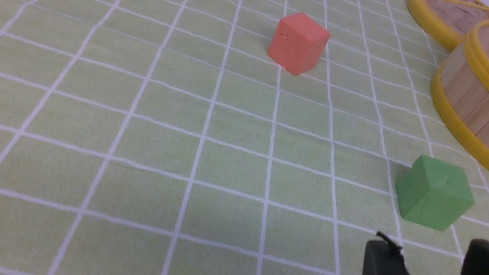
A gripper closing on the green cube at pixel (x=433, y=191) needs an opening of about 5.4 centimetres.
From where the picture was taken, the green cube at pixel (x=433, y=191) is about 27.1 centimetres away.
